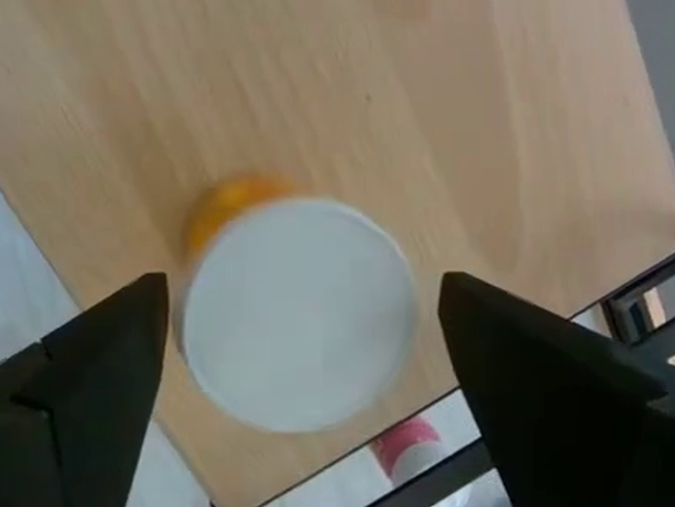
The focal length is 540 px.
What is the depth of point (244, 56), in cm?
15.9
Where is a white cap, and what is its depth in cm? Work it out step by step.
Location: (221, 328)
Endpoints: (291, 432), (303, 197)
Span in the image = √((303 − 291)² + (432 − 197)²) = 235 px
Physical span ≈ 4.9 cm
Depth = focal length × physical span ÷ span in the image = 540 × 4.9 ÷ 235 = 11.3 cm
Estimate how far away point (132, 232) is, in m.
0.161
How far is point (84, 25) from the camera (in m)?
0.150
